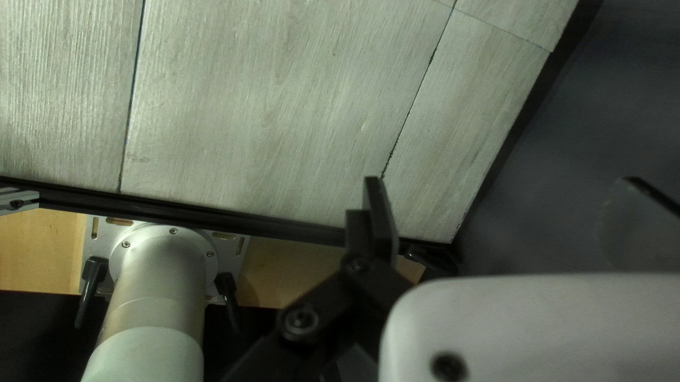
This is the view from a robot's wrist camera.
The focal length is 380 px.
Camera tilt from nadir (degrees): 32°
